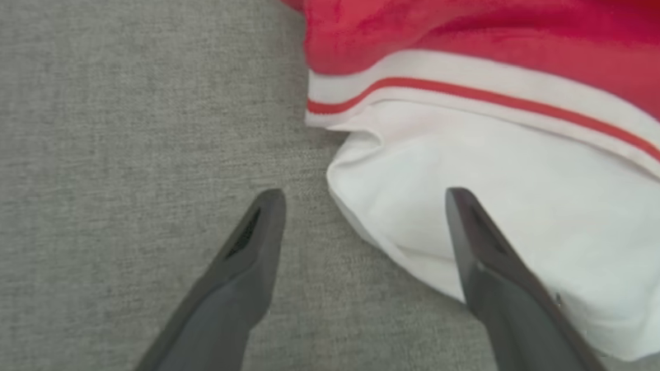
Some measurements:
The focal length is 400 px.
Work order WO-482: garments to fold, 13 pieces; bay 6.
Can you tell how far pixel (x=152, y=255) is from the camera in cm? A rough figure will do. 12
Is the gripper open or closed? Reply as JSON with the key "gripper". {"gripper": "open"}
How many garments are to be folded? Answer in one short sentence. There are 13 garments to be folded.
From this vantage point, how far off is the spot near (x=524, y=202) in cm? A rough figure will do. 12
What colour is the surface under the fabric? Grey
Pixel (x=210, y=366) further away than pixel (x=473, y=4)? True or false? false
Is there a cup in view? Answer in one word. No
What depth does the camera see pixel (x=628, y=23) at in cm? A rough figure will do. 13
